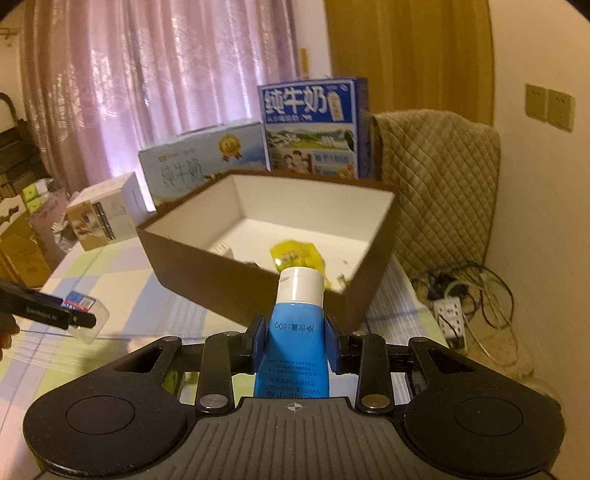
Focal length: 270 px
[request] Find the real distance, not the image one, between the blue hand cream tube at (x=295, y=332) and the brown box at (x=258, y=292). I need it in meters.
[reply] ~0.169 m
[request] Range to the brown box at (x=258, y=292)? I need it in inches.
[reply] ~11.4 in
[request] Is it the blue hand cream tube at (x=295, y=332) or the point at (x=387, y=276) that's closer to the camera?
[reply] the blue hand cream tube at (x=295, y=332)
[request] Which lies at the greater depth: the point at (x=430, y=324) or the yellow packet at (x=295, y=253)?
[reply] the yellow packet at (x=295, y=253)
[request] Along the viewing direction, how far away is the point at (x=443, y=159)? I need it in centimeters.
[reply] ~62.4 cm
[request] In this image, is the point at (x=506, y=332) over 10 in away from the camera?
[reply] yes
